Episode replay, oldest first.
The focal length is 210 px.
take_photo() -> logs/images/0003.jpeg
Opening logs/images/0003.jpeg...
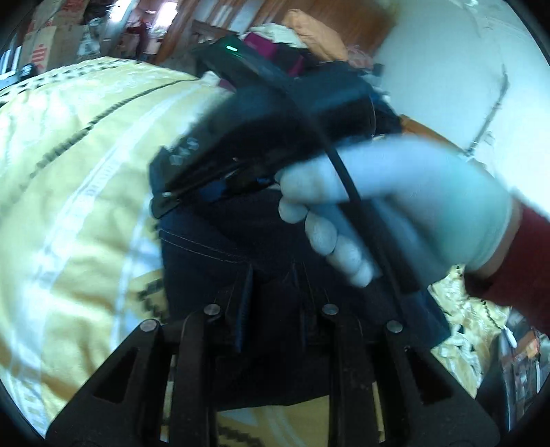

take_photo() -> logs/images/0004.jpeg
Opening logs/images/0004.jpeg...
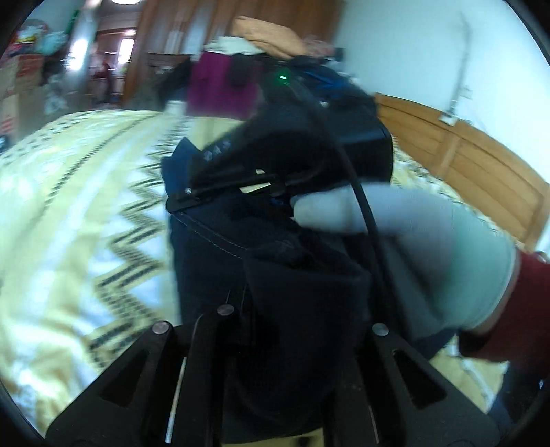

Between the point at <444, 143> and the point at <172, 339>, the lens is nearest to the point at <172, 339>.
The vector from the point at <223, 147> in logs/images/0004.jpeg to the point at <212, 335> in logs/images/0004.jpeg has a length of 0.12 metres.
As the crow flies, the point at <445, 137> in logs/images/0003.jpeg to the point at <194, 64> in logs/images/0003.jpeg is 1.66 metres.
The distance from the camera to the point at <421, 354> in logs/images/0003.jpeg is 0.05 metres.
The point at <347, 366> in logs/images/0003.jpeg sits 0.05 metres from the camera.
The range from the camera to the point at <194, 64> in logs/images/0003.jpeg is 1.03 metres.
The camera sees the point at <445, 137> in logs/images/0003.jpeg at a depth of 0.92 metres.
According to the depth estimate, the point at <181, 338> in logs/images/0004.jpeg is 0.07 metres from the camera.
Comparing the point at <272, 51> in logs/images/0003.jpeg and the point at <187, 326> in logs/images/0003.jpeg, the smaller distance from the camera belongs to the point at <187, 326> in logs/images/0003.jpeg.
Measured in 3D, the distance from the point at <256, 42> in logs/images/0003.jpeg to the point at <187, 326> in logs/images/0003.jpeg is 1.49 metres.
